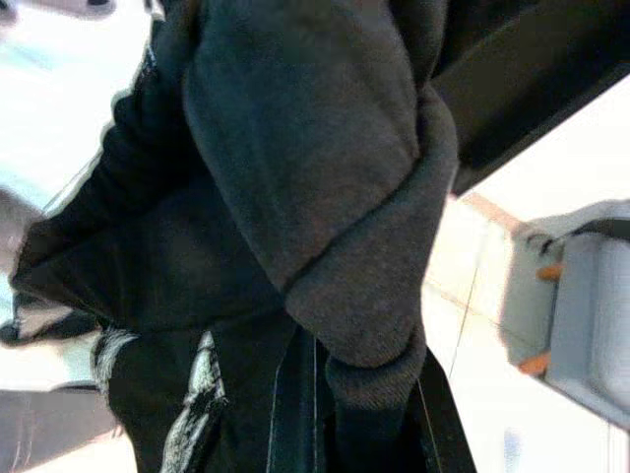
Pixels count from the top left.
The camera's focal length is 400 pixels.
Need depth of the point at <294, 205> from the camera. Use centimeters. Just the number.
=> 6.2
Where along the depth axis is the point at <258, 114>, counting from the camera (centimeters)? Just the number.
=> 6.6
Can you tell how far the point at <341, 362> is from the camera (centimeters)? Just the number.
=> 6.4
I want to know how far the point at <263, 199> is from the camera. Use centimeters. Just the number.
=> 6.6
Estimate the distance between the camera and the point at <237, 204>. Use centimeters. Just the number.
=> 7.1
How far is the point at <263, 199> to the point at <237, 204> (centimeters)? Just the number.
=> 0.7
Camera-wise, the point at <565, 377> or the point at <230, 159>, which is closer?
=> point at <230, 159>
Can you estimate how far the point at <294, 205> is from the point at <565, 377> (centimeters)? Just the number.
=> 127.4
